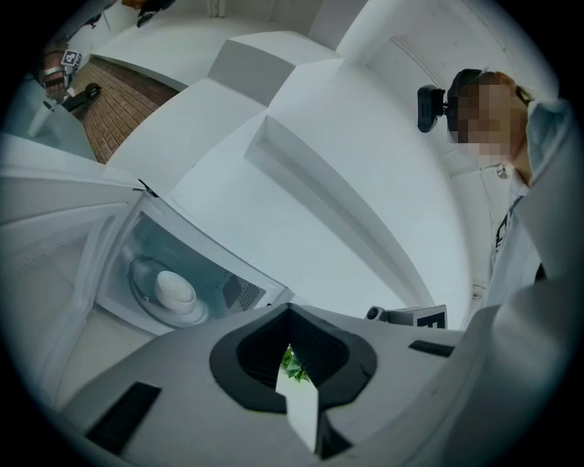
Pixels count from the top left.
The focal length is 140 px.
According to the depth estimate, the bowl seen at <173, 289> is 26.0 centimetres from the camera.
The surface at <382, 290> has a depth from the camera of 75.9 centimetres.
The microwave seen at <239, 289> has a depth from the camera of 35.1 centimetres.
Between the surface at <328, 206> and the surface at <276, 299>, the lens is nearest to the surface at <276, 299>.
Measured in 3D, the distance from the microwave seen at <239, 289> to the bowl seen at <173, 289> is 16.9 centimetres.
